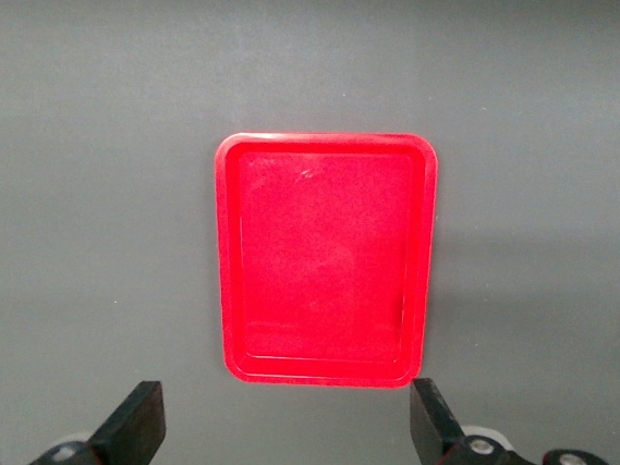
What depth would a depth sensor at the camera report for pixel [205, 215]?

0.552 m.

Depth estimate for pixel [65, 334], please.

0.602 m.

What's the distance to pixel [290, 151] from the camera position?

0.525 m.

What's the camera depth reading for pixel [199, 178]?

0.542 m.

